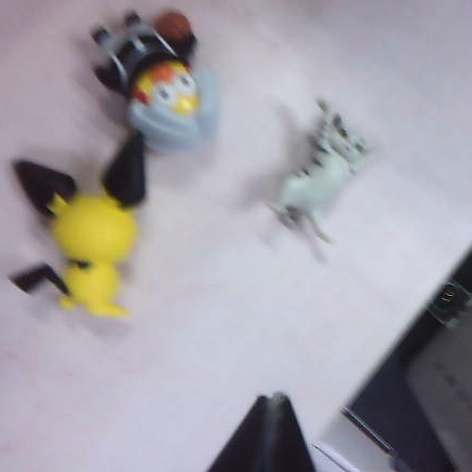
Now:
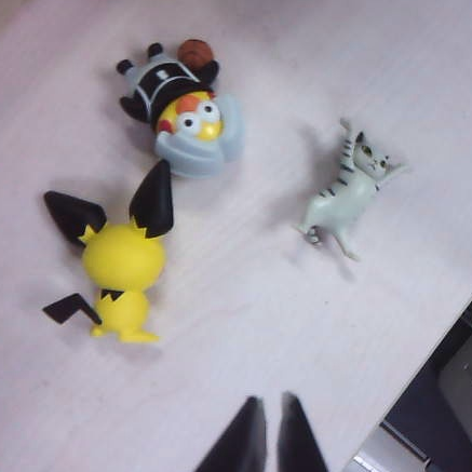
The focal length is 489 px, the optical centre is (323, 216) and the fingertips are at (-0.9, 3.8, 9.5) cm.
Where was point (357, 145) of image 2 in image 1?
[333, 127]
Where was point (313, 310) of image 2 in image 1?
[285, 291]
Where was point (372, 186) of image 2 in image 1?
[346, 169]
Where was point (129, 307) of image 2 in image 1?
[98, 280]
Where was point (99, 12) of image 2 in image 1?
out of view
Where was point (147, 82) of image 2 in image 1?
[123, 52]
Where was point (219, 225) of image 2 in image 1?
[193, 201]
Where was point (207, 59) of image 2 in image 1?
[186, 33]
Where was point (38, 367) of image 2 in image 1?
[2, 337]
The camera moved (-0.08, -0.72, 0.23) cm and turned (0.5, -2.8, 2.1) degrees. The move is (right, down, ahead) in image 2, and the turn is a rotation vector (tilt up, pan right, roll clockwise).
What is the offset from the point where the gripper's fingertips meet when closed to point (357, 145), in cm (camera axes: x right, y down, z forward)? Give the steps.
Same point in image 1: (333, 127)
Lens distortion: small
Corrected for the turn = (333, 127) rotated by (-0.5, 2.8, -2.1) degrees = (354, 130)
Disparity in y = 130 - 145 = -15 px
Pixels from centre = 130 - 216 = -86 px
Depth = (focal length * move down - pixels from centre * move ahead) / disparity = (489 * (-0.72) - (-86) * 0.23) / (-15) = (-352.08 - (-19.78)) / (-15) = -332.3 / (-15) = 22.2 cm
Right of the camera = (x - centre x) * depth / focal length = (357 - 323) * 22.2 / 489 = 1.5 cm
Down from the camera = (y - centre y) * depth / focal length = (145 - 216) * 22.2 / 489 = -3.2 cm
From the fingertips = (right, down, depth) - fingertips = (1.5, -3.2, 22.2) - (-0.9, 3.8, 9.5) = (2.4, -7.0, 12.7) cm
Would closing now pinch that exact spot? no
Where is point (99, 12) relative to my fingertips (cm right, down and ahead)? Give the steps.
Same point in image 1: out of view, so can't triangulate
Estimated depth ~ 22.8 cm
Right of the camera ~ -10.3 cm
Down from the camera ~ -9.4 cm
From the fingertips = (right, down, depth) - fingertips = (-10.3, -9.4, 22.8) - (-0.9, 3.8, 9.5) = (-9.4, -13.2, 13.3) cm
Would closing now pinch that exact spot? no
